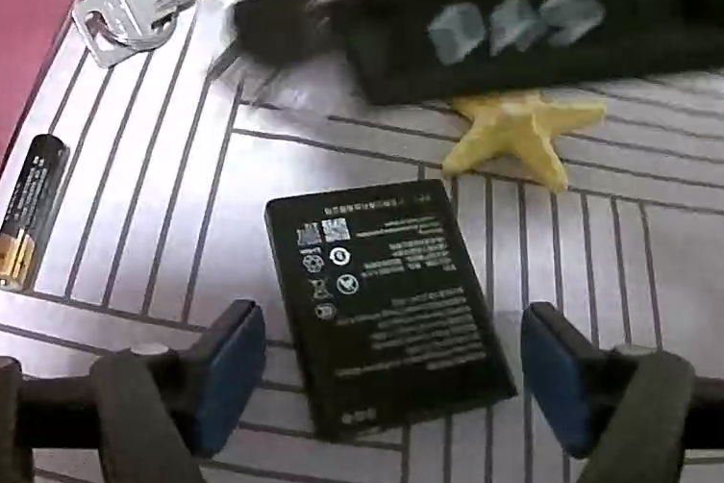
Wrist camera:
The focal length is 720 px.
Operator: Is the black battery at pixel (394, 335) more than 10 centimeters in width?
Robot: No.
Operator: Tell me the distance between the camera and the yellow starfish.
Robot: Close to 21 centimeters.
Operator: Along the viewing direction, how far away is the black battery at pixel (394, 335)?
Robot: 17 centimeters.
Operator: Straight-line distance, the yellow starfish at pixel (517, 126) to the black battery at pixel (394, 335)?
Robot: That's roughly 7 centimeters.
